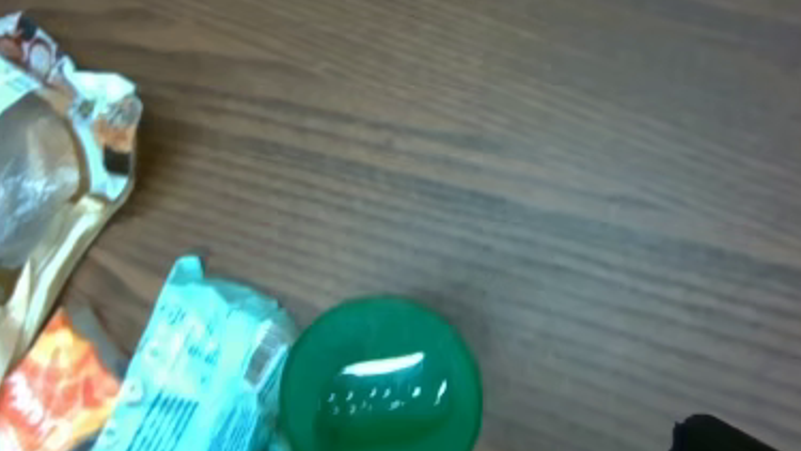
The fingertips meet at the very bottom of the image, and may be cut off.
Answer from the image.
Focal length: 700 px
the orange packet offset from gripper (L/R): 12.1 centimeters left
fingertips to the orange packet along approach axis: 16.0 centimeters
